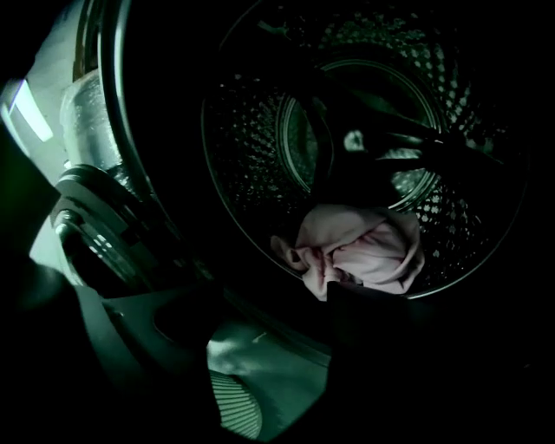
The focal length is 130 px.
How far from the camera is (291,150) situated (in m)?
0.454

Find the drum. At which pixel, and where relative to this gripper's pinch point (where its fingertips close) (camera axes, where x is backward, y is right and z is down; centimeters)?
(261, 148), offset (-28.0, -4.1, -28.1)

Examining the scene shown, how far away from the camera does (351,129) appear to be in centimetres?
30.5

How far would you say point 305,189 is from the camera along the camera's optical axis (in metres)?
0.499

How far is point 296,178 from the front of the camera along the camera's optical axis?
498 mm

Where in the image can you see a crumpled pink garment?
[360, 252]
